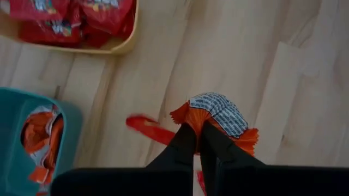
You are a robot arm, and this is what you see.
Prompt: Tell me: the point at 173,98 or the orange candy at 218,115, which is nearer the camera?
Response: Looks like the orange candy at 218,115.

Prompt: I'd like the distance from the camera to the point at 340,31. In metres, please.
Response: It's 0.270 m away.

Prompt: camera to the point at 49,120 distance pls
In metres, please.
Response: Maybe 0.209 m.

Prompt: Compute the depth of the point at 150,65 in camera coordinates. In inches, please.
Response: About 9.9 in.

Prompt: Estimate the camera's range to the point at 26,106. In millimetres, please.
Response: The camera is 234 mm from the point at 26,106.

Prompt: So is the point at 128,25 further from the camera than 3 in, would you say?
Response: Yes.

